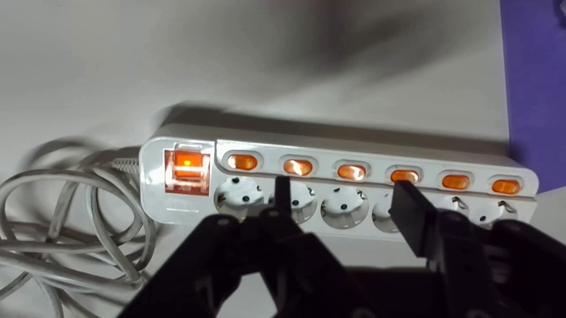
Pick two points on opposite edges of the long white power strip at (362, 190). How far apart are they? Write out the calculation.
True size ≈ 31.2 cm
Edges: (140, 170), (535, 206)
Apparent size = √((535 − 140)² + (206 − 170)²) = 397 px
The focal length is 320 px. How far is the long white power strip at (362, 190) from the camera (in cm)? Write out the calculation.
Depth = focal length × true size / apparent size = 320 × 31.2 / 397 = 25.1 cm
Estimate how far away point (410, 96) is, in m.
0.265
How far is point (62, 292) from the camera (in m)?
0.310
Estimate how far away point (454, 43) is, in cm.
25.1
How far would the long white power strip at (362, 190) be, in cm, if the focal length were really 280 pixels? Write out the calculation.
Depth = focal length × true size / apparent size = 280 × 31.2 / 397 = 22.0 cm
